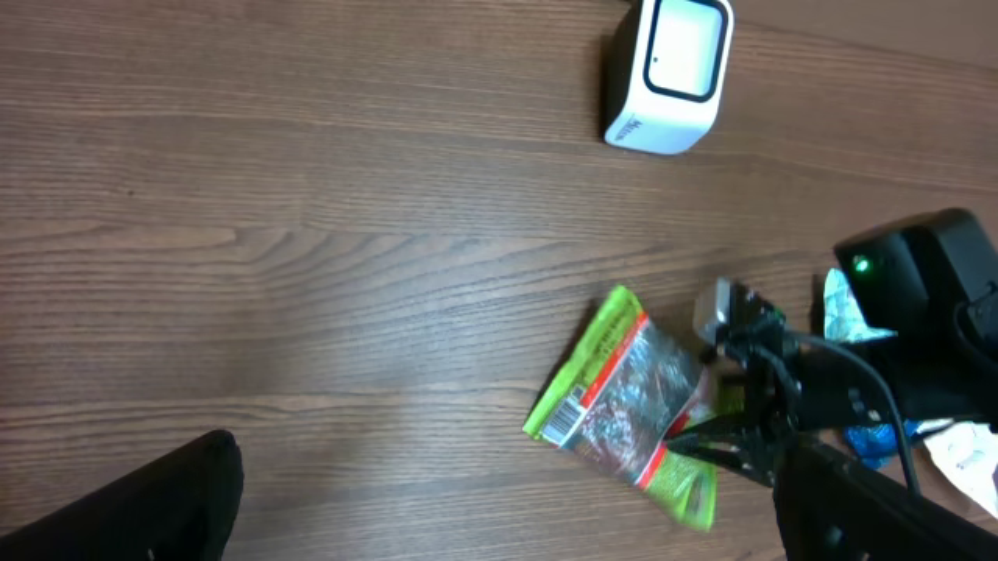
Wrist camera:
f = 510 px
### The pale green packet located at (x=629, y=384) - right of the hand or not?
yes

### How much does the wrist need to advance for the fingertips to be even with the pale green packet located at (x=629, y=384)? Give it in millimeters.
258 mm

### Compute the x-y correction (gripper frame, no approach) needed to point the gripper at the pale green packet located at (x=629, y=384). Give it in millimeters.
right by 102 mm, down by 180 mm

